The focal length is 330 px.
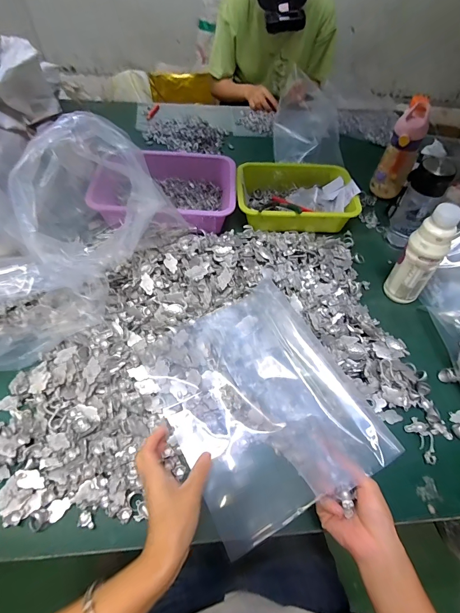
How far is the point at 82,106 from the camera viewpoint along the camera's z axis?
109.1cm

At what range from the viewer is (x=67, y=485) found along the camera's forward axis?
1.403ft

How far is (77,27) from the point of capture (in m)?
1.782

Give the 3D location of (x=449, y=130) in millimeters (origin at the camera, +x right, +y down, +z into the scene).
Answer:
(1399, -1112, 2146)

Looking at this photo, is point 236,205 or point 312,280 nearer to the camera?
point 312,280

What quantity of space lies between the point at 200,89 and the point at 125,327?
1400 mm

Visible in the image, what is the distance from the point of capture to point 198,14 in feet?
5.489

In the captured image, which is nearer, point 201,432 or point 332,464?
point 332,464

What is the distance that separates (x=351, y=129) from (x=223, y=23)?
0.532 meters

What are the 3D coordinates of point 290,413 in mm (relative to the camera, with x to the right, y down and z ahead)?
(91, 163, 486)

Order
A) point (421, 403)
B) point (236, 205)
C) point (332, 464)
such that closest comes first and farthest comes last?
point (332, 464), point (421, 403), point (236, 205)

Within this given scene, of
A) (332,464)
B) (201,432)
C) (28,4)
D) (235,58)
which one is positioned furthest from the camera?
(28,4)

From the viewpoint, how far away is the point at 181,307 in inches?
21.56

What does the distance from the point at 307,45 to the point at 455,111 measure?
1.417 metres

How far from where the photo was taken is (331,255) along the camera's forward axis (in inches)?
26.84

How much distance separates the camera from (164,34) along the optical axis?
1.780 m

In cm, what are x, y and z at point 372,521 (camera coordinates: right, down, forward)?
(15.8, 23.9, 34.7)

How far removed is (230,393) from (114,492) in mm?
200

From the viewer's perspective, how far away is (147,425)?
0.460 m

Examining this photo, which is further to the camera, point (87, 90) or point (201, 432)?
point (87, 90)

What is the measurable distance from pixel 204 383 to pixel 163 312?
14.1 centimetres

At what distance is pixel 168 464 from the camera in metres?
0.445

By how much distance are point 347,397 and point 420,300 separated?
1.159 ft
